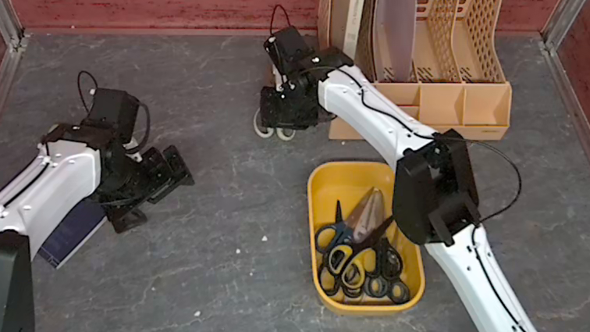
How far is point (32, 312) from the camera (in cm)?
49.2
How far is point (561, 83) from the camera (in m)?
1.220
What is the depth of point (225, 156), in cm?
104.2
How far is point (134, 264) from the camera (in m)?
0.910
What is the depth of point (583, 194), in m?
0.998
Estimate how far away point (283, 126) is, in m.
0.986
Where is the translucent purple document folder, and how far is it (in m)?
(396, 51), 1.190 m
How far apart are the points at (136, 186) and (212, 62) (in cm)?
45.5
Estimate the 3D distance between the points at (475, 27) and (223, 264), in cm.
70.8
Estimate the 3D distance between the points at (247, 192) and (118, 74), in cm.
38.0
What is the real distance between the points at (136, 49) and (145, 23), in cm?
8.0
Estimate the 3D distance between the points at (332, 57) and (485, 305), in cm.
37.7
